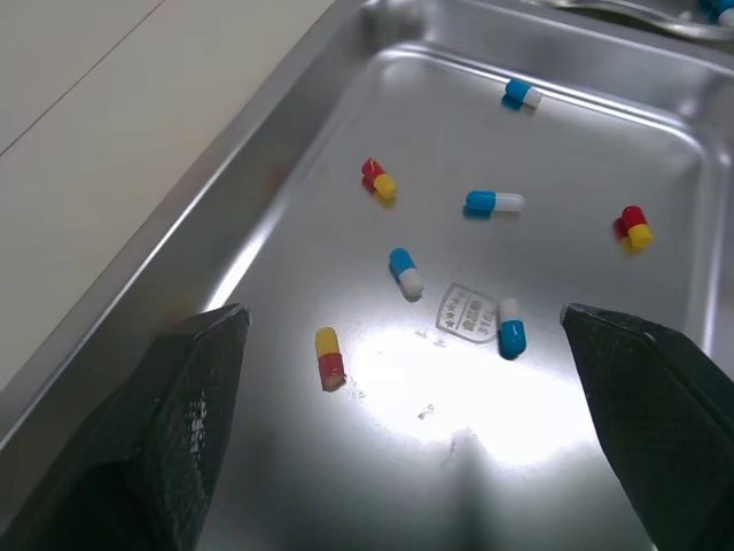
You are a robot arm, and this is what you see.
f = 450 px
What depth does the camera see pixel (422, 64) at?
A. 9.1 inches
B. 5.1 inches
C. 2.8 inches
A.
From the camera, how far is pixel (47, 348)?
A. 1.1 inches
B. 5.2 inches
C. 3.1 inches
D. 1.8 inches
B.
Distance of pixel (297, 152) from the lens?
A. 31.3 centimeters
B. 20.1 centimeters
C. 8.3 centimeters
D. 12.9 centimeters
B.
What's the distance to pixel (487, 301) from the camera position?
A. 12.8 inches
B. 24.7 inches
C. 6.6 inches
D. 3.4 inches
C.
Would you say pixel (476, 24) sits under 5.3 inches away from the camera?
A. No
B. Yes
A.
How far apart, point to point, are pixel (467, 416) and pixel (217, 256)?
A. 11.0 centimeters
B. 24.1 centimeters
A.
